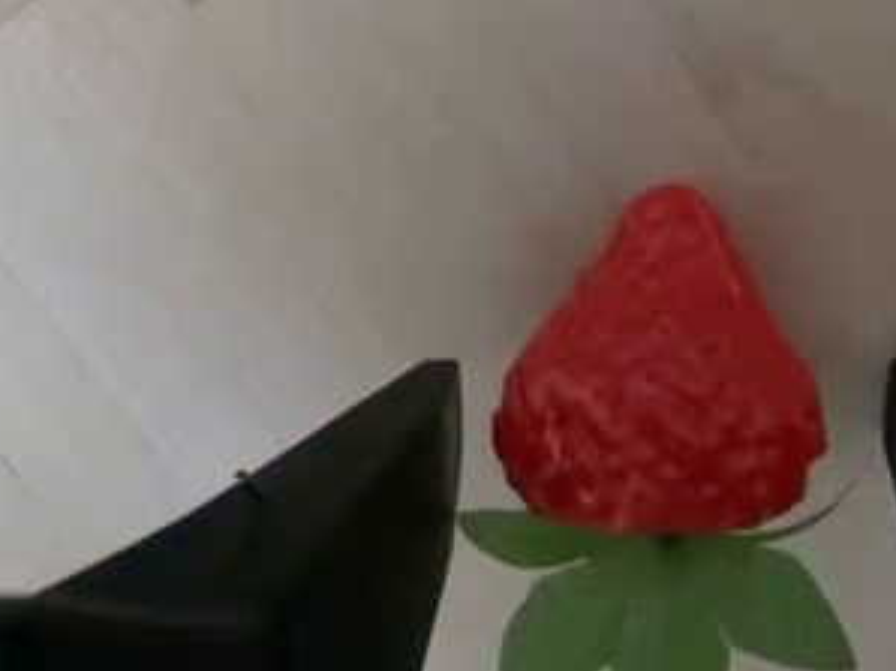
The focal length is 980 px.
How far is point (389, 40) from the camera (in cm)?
10.9
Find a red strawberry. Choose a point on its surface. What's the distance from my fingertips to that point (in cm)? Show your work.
Where the fingertips would meet: at (674, 397), depth ≈ 10.9 cm
Red strawberry: at (656, 419), depth ≈ 9.3 cm
Ahead = object depth − fingertip depth = 9.3 − 10.9 = -1.6 cm
Right of the fingertips ≈ -0.3 cm
Down from the fingertips ≈ -0.1 cm
Distance = √(ahead² + right² + down²) = √((-1.6)² + (-0.3)² + (-0.1)²) = 1.6 cm
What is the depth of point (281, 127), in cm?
11.6
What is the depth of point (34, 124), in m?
0.125
